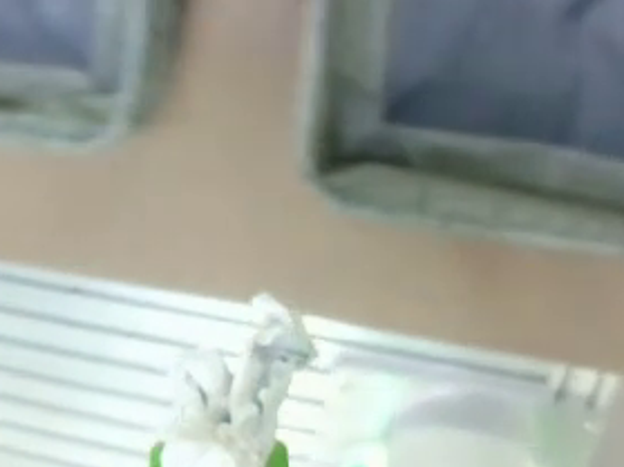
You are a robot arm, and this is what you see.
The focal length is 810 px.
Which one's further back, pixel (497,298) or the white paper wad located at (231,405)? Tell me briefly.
Pixel (497,298) is the farther one.
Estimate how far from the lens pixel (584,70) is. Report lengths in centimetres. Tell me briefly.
The camera is 42.7 cm from pixel (584,70).
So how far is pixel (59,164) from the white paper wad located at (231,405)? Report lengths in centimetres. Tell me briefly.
They're about 36.0 cm apart.
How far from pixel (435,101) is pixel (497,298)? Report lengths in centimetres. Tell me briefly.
The distance is about 12.5 cm.
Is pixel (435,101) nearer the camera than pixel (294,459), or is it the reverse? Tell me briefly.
Looks like pixel (435,101).
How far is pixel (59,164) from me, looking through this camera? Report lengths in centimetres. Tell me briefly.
Pixel (59,164) sits about 46.3 cm away.
